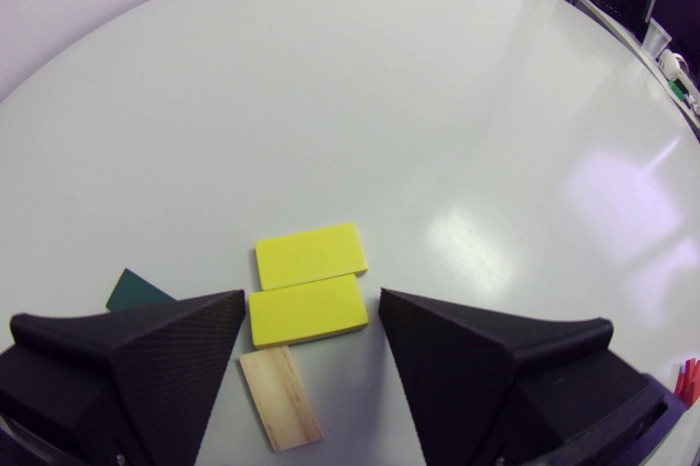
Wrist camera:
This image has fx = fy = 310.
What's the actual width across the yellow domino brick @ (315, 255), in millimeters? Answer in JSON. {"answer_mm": 20}
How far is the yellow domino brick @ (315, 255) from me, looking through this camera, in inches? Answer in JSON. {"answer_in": 4.7}
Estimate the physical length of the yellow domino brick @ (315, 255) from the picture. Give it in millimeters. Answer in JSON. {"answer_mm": 41}
